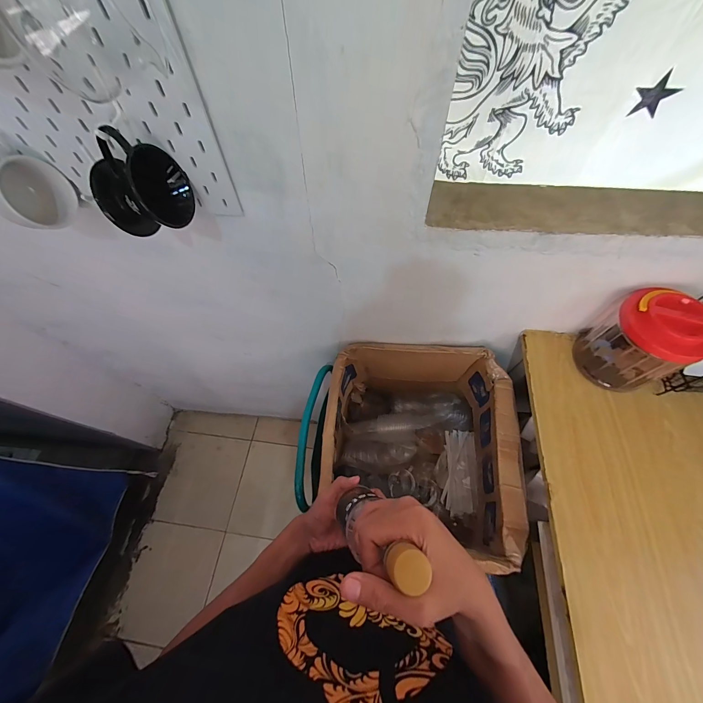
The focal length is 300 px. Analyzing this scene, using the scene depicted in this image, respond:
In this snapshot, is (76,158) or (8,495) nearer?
(76,158)

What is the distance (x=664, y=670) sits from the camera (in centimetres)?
43.2

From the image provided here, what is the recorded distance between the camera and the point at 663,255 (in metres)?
0.487

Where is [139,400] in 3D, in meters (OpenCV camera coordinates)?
(-0.855, 0.196, 1.223)

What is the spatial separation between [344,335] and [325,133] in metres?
0.453

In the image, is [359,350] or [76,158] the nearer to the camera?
[76,158]

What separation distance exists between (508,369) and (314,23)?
0.823 metres

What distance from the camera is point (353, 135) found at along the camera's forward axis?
0.376 m

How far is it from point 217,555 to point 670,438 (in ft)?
5.013

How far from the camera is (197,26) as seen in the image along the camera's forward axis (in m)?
0.298

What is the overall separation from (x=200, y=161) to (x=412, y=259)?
35.1 centimetres

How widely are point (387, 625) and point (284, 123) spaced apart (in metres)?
0.580

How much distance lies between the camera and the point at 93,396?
1058 millimetres

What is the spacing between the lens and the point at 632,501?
0.532 meters

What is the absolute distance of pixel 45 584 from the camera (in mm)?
887

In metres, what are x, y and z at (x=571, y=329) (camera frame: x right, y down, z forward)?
(0.500, -0.050, 0.689)

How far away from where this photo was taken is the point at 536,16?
0.434m

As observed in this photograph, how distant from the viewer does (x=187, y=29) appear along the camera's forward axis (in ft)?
0.987

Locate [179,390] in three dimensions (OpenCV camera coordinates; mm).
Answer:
(-731, 166, 1289)

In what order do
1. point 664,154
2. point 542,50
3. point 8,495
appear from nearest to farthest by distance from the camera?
point 542,50, point 664,154, point 8,495

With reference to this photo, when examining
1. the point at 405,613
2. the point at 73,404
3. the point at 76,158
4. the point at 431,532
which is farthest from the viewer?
the point at 73,404

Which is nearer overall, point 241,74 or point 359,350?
point 241,74

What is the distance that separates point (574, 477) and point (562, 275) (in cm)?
37.1
